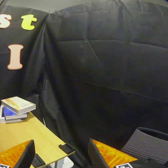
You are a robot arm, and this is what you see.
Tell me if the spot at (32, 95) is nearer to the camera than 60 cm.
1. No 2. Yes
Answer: 1. No
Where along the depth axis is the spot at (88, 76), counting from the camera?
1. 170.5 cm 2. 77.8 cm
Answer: 2. 77.8 cm
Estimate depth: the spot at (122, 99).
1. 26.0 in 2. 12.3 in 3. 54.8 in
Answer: 1. 26.0 in
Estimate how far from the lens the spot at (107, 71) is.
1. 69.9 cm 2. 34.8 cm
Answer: 1. 69.9 cm
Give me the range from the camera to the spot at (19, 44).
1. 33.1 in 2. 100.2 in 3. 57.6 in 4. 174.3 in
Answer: 1. 33.1 in
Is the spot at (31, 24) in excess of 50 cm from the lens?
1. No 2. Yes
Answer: 2. Yes
